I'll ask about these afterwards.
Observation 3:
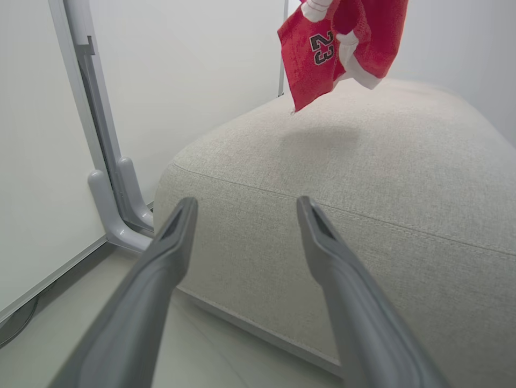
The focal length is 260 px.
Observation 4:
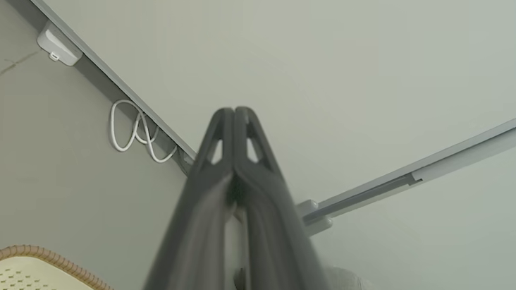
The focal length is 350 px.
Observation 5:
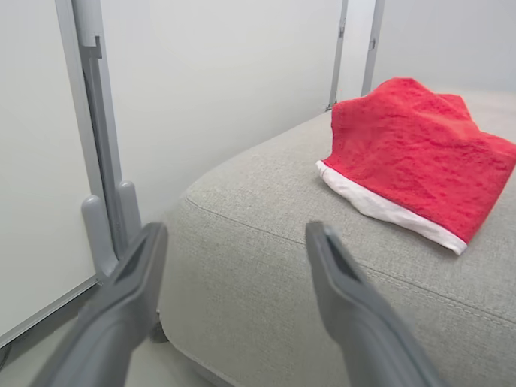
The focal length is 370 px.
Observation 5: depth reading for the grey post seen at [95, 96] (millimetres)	616
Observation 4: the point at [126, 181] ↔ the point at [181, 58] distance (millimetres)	297
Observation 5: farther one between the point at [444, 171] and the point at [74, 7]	point at [74, 7]
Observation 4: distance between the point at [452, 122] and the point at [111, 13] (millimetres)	787
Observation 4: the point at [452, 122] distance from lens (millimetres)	797
